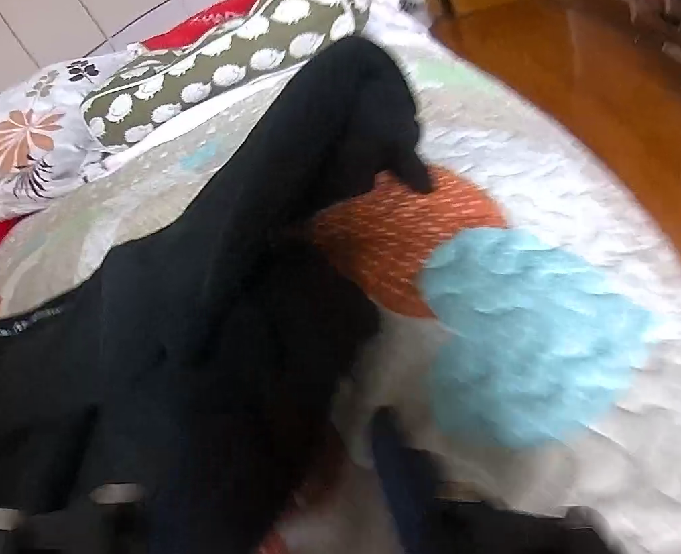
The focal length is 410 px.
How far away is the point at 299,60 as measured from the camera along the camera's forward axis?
1.442ft

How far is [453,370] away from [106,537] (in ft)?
0.353

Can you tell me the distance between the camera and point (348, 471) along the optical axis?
0.117 m

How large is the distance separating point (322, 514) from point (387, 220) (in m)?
0.117

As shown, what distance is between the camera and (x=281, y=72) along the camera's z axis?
43.8cm

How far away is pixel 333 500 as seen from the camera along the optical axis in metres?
0.112

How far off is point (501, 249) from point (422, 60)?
252 millimetres

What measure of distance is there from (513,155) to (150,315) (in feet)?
0.610

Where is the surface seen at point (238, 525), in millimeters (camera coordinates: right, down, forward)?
(-29, 76, 108)

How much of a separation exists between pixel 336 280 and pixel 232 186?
4.9 cm

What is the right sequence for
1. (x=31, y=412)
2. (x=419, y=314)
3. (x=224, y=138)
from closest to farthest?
(x=419, y=314)
(x=31, y=412)
(x=224, y=138)

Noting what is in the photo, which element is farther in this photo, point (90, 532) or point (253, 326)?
point (253, 326)

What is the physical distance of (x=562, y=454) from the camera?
10.0 cm

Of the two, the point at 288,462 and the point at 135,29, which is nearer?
the point at 288,462

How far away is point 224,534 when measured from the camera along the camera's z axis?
0.105 metres

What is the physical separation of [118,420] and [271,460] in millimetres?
76

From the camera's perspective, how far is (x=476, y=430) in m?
0.113

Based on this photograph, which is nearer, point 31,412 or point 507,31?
point 31,412

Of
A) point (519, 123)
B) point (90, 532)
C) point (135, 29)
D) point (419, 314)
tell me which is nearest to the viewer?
point (90, 532)

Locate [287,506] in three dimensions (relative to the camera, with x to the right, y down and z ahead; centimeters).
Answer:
(-1.5, 7.2, 11.5)

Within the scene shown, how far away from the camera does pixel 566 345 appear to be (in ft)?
0.394

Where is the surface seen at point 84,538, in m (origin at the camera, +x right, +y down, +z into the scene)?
(-0.045, 0.048, 0.053)

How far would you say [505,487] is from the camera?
100 millimetres
